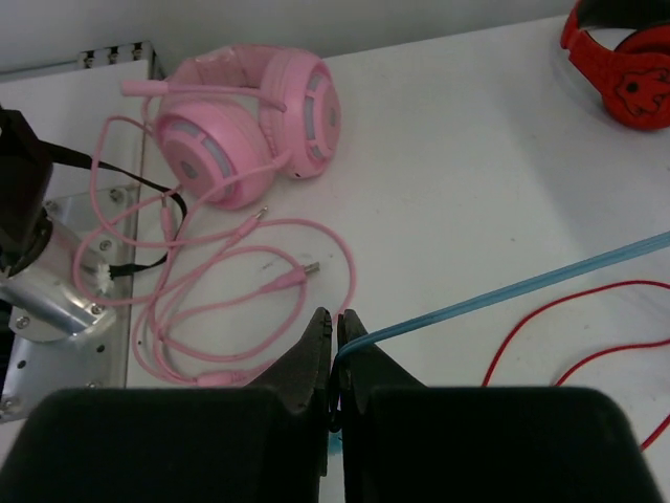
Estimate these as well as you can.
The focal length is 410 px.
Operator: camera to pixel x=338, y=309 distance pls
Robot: 32.4 cm
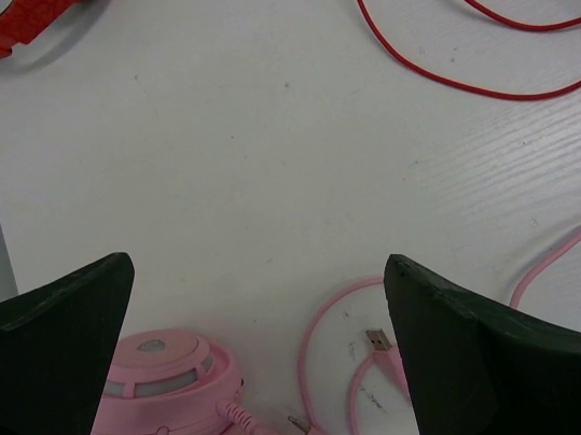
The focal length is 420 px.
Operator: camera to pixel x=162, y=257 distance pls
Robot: 30.4 cm
